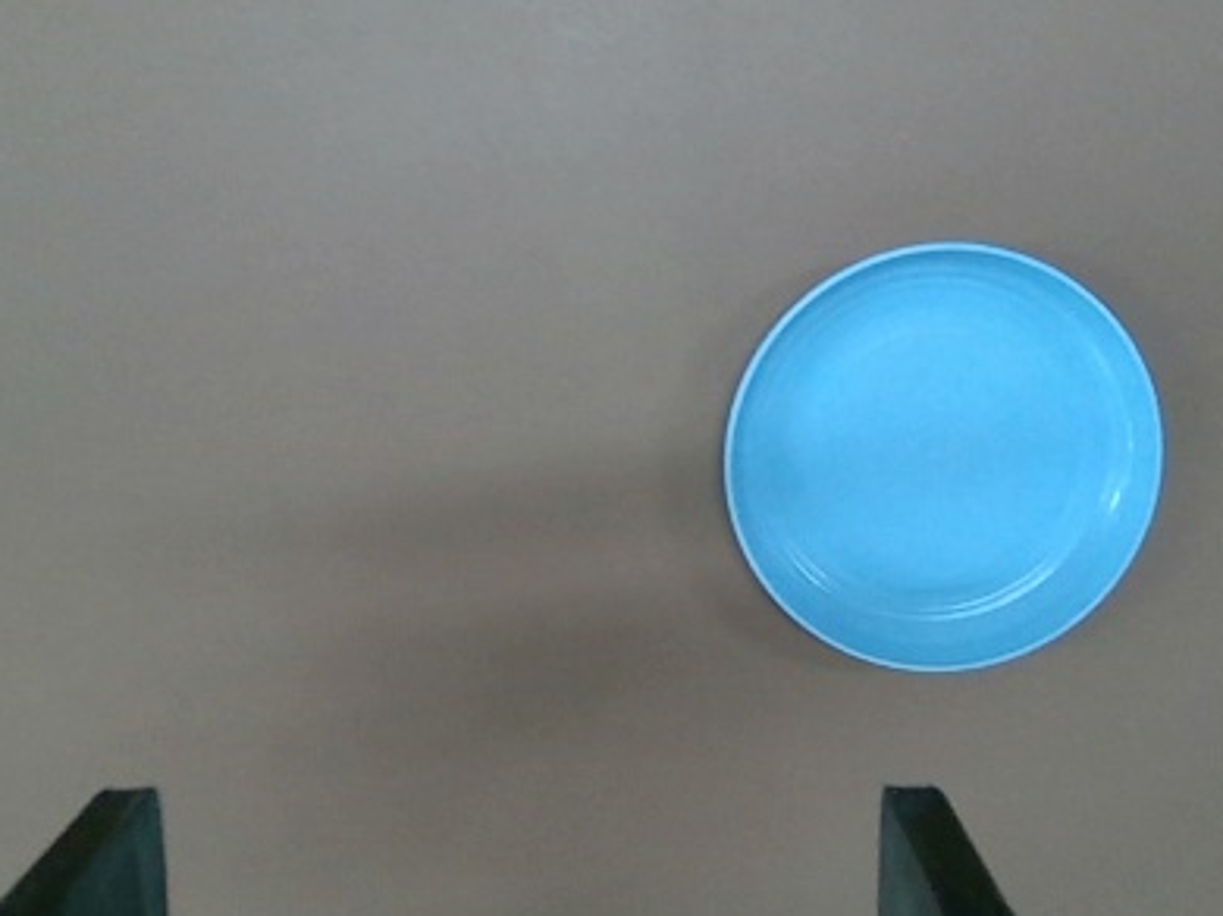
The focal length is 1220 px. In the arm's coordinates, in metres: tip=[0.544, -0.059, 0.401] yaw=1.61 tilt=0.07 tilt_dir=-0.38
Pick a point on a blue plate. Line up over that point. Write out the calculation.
Blue plate: at (945, 437)
Going straight down, the gripper lands at: (604, 358)
Gap right in the image ≈ 0.158 m
Gap up in the image ≈ -0.040 m
Image right, in the arm's axes = (cos(yaw), sin(yaw)) = (cos(1.61), sin(1.61)) = (-0.039, 0.999)
Image up, in the arm's axes = (-sin(yaw), cos(yaw)) = (-0.999, -0.039)
Move = gap right × image right + gap up × image up = 0.158 × (-0.039, 0.999) + (-0.040) × (-0.999, -0.039) = (0.034, 0.159) m
Goal = tip + move = (0.544, -0.059) + (0.034, 0.159) = (0.578, 0.100) m
Length of the move = √(0.034² + 0.159²) = 0.163 m
Lined up before moving (within 0.02 m)? 0.163 ≥ 0.02, so no
